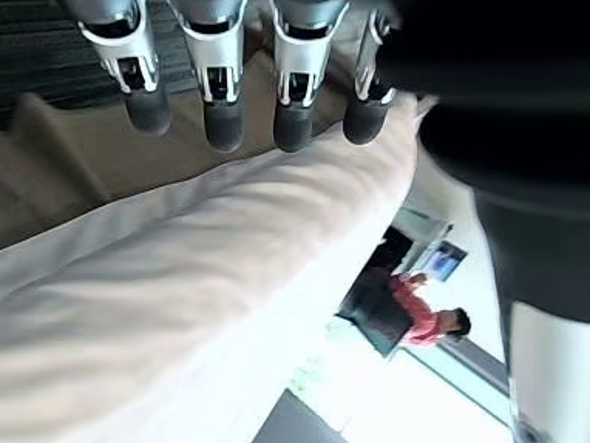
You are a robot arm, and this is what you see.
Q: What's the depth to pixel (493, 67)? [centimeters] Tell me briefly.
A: 6.5 centimetres or so.
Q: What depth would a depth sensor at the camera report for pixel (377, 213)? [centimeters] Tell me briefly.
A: Approximately 74.6 centimetres.
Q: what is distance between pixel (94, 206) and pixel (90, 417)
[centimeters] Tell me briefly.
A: Looks like 20.6 centimetres.
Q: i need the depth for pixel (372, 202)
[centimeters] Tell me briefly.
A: It's about 72.4 centimetres away.
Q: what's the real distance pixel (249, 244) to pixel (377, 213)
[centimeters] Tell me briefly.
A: roughly 29.6 centimetres
